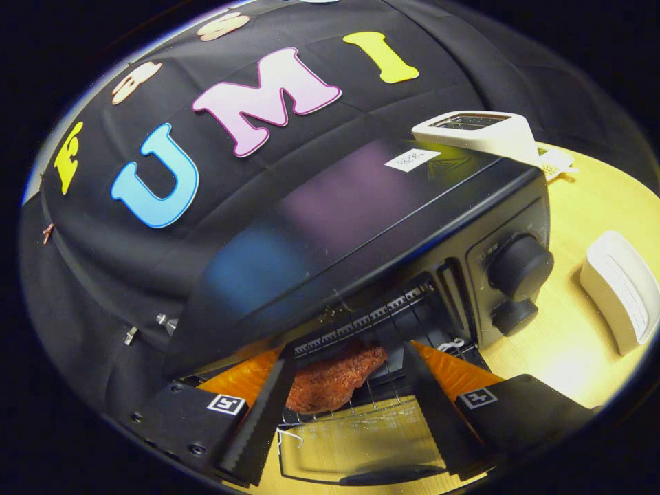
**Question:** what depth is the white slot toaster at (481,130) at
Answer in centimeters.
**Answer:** 17.9

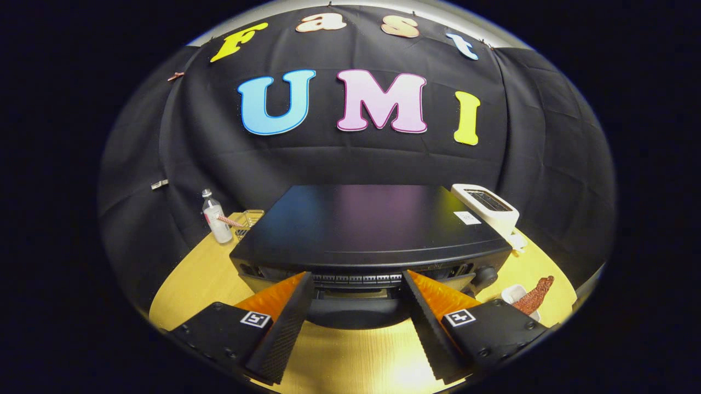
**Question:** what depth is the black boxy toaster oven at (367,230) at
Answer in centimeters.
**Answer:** 19.2

